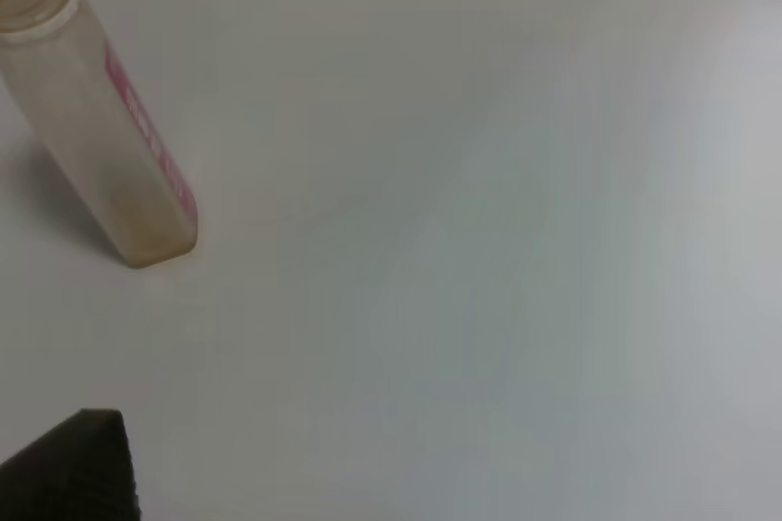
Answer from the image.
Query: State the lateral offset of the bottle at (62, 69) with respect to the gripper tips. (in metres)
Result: Left 0.148 m
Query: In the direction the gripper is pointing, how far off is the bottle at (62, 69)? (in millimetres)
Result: About 246 mm
